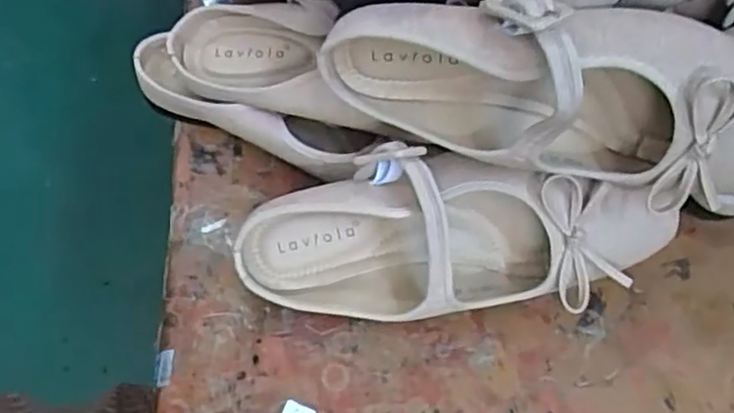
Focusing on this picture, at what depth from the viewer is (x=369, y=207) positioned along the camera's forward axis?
34.0cm

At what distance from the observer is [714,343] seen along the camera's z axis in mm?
371

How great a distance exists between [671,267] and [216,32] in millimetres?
318

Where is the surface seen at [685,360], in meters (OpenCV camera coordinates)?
(0.179, 0.087, 0.365)

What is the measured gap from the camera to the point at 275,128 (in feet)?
1.27

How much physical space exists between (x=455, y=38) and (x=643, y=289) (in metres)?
0.20

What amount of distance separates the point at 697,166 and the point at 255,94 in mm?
236

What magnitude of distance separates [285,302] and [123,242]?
904mm

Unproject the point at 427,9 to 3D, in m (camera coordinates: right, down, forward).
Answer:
(0.029, -0.094, 0.310)

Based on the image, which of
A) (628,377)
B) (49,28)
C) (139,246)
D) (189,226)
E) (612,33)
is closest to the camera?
(612,33)

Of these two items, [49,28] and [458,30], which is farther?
[49,28]

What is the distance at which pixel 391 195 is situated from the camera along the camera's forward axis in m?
0.35

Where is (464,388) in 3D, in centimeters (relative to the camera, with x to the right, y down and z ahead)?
(5.4, 10.1, 36.2)

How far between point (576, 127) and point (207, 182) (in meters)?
0.23

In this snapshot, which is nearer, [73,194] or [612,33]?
[612,33]

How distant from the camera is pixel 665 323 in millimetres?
377

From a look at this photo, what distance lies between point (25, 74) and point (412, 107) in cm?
130.6

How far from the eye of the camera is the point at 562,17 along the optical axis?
0.909 feet

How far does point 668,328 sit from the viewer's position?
0.38 meters

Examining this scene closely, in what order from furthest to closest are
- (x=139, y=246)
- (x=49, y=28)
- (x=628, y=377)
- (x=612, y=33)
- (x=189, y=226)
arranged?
(x=49, y=28)
(x=139, y=246)
(x=189, y=226)
(x=628, y=377)
(x=612, y=33)

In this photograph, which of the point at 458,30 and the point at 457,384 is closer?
the point at 458,30

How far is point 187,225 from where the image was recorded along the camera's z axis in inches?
16.02

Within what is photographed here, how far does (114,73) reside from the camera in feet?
4.47
